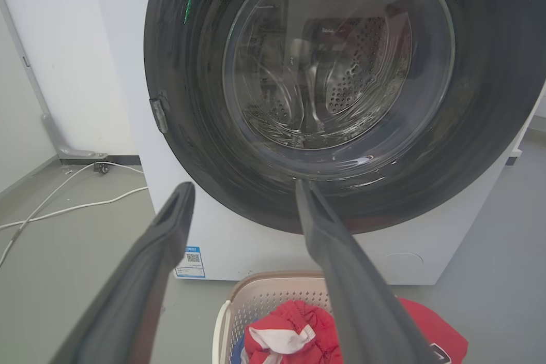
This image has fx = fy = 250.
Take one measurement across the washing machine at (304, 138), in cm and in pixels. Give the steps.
Real size ≈ 53.2 cm
Edge pixels: (140, 138), (515, 138)
Apparent size = 515 − 140 = 375 px
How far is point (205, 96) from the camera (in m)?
0.35
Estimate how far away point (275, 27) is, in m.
0.34
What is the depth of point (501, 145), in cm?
32.3
